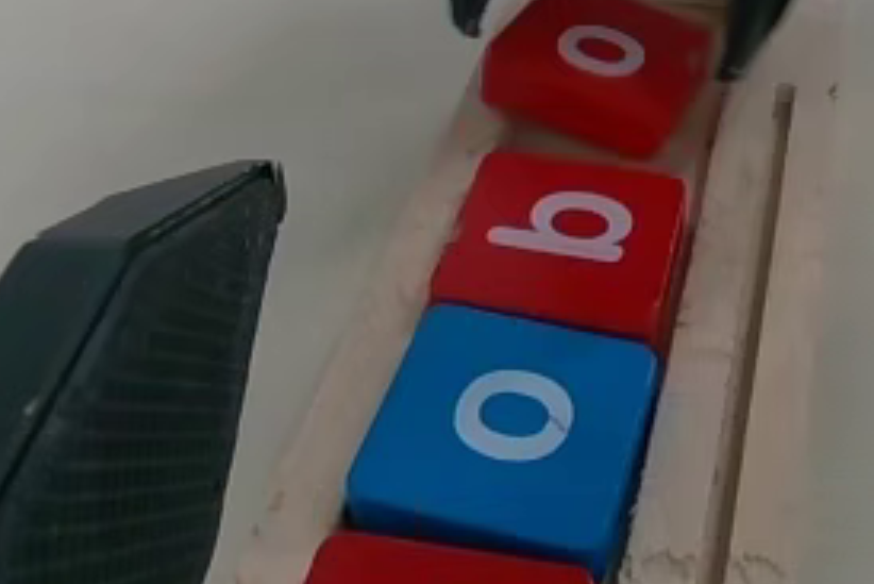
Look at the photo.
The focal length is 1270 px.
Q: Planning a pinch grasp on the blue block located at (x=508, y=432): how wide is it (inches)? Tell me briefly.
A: The width across the blue block located at (x=508, y=432) works out to 1.1 inches.
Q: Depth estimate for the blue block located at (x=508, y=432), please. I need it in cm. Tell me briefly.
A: The z-distance from the camera to the blue block located at (x=508, y=432) is 13.7 centimetres.
